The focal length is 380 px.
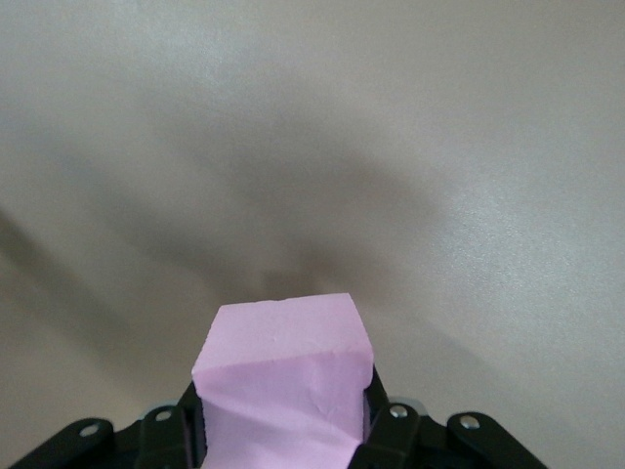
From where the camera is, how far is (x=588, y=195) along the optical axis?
219 mm

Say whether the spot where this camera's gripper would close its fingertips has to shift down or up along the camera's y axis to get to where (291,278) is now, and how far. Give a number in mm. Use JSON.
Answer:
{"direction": "up", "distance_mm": 30}

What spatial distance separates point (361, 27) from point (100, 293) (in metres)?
0.27

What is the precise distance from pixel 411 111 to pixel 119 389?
0.30m

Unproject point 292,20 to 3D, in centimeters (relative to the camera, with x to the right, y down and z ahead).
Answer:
(-1.5, -14.2, 24.7)

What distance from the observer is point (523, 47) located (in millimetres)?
219

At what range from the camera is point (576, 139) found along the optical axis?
0.22m

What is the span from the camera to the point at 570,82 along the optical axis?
0.707 feet

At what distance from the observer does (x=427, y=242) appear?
0.789ft

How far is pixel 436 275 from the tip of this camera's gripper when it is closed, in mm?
122

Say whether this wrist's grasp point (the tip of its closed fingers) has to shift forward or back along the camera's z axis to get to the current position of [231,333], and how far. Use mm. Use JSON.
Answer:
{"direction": "back", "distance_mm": 28}

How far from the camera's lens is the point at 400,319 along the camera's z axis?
0.25 metres

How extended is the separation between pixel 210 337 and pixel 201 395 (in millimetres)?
20

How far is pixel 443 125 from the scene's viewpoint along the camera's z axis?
0.23 metres

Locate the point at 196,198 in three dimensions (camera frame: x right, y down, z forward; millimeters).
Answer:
(-85, -27, 273)

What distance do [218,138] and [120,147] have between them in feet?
0.26

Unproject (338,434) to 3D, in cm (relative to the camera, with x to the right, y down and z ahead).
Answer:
(0.8, 6.7, 12.7)

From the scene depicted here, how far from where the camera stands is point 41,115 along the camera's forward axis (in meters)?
0.30

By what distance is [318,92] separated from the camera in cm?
24.7

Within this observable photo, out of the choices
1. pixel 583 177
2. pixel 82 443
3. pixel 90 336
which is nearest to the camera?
pixel 82 443

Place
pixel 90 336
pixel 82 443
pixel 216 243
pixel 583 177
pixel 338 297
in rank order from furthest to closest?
pixel 90 336, pixel 216 243, pixel 583 177, pixel 338 297, pixel 82 443

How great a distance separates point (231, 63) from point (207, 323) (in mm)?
186

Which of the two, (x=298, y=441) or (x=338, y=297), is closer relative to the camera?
(x=298, y=441)

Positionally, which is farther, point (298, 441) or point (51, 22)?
point (51, 22)

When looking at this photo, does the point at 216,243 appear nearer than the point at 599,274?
No

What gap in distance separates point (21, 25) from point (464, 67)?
331mm

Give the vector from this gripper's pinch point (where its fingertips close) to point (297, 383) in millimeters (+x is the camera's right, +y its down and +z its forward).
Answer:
(5, -12, -43)
